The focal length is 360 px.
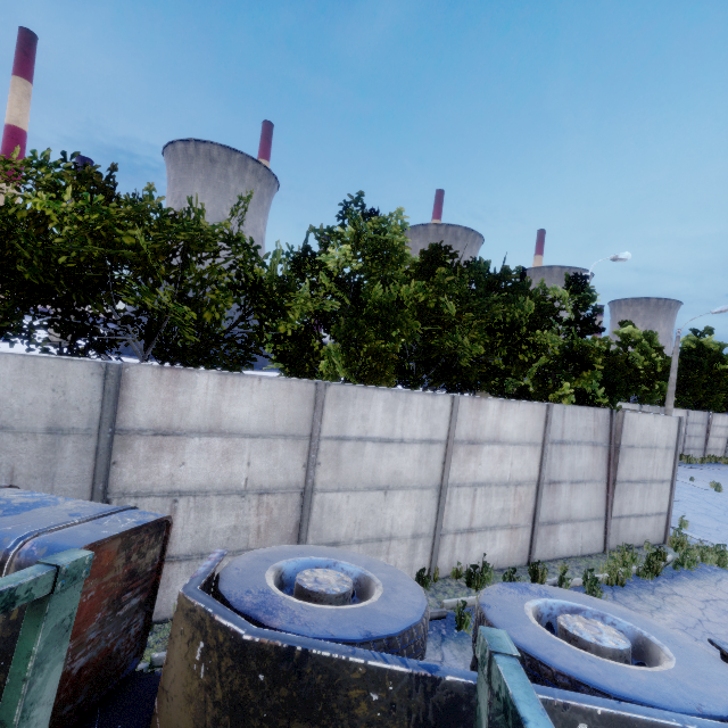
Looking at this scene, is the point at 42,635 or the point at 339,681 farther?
the point at 339,681

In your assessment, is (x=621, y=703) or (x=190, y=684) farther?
(x=190, y=684)

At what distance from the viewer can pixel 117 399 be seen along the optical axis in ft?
16.1

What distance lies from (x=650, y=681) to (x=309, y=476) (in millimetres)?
4952

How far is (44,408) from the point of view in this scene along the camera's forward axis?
14.9ft

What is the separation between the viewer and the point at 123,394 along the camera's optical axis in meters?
4.97

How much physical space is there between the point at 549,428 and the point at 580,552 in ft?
11.6

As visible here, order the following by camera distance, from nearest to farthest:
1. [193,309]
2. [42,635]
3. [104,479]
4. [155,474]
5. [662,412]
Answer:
1. [42,635]
2. [104,479]
3. [155,474]
4. [193,309]
5. [662,412]

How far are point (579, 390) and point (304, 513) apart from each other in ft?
35.3

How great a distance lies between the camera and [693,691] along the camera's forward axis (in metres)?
1.63

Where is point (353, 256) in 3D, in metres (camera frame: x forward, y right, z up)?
(7.93, -0.24, 2.34)

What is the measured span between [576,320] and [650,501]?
5934mm

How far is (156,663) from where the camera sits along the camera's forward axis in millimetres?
4586

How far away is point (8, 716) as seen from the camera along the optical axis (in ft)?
3.70

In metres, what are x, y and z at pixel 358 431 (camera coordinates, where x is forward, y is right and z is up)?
(6.38, -0.09, -1.19)

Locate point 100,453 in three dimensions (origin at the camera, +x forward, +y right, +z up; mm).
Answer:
(4770, -3450, -1170)

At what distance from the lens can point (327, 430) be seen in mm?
6141

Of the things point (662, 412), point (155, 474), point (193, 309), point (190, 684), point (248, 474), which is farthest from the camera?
point (662, 412)

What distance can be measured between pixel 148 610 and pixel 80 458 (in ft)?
11.2

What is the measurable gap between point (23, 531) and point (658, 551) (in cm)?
1235

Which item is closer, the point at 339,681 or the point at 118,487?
the point at 339,681

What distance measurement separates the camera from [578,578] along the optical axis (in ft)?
25.6

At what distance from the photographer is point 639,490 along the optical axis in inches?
394
